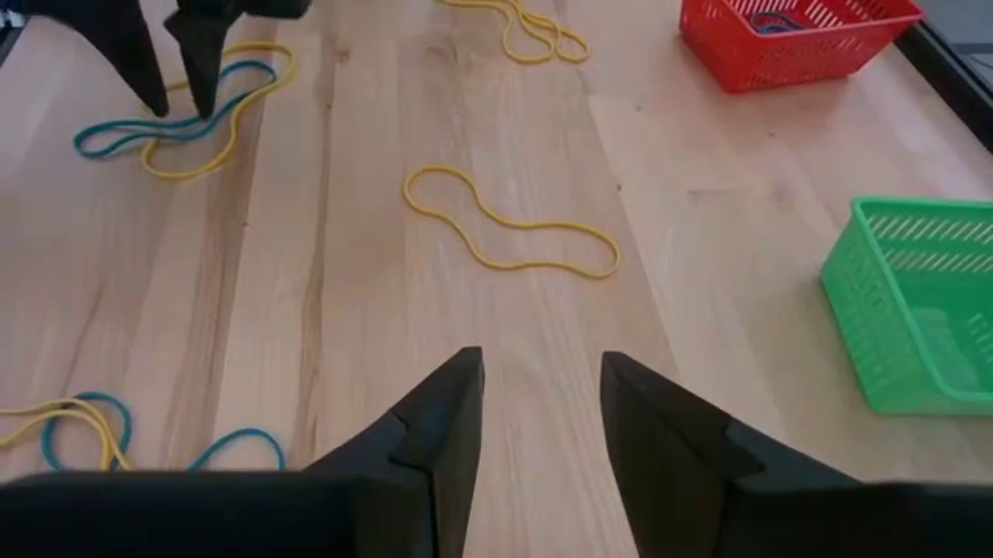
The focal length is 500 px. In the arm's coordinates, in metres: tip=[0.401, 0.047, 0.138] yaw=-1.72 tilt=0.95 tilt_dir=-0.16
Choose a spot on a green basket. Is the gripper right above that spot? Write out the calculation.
Green basket: pixel (908, 268)
Going straight down, the gripper lands at: (518, 496)
Error right in the picture ≈ 0.239 m
Error up in the picture ≈ 0.129 m
Picture right, in the arm's axes = (cos(yaw), sin(yaw)) = (cos(-1.72), sin(-1.72)) = (-0.149, -0.989)
Picture up, in the arm's axes = (-sin(yaw), cos(yaw)) = (0.989, -0.149)
Move = error right × picture right + error up × picture up = 0.239 × (-0.149, -0.989) + 0.129 × (0.989, -0.149) = (0.092, -0.256) m
New position = tip + move = (0.401, 0.047) + (0.092, -0.256) = (0.493, -0.209) m
Length of the move = √(0.092² + (-0.256)²) = 0.272 m
Lined up (within 0.02 m)? 0.272 ≥ 0.02, so no
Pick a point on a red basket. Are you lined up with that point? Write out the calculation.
Red basket: pixel (756, 61)
Going straight down, the gripper lands at: (518, 496)
Error right in the picture ≈ 0.179 m
Error up in the picture ≈ 0.294 m
Picture right, in the arm's axes = (cos(yaw), sin(yaw)) = (cos(-1.72), sin(-1.72)) = (-0.149, -0.989)
Picture up, in the arm's axes = (-sin(yaw), cos(yaw)) = (0.989, -0.149)
Move = error right × picture right + error up × picture up = 0.179 × (-0.149, -0.989) + 0.294 × (0.989, -0.149) = (0.264, -0.221) m
New position = tip + move = (0.401, 0.047) + (0.264, -0.221) = (0.665, -0.174) m
Length of the move = √(0.264² + (-0.221)²) = 0.344 m
Lined up (within 0.02 m)? 0.344 ≥ 0.02, so no
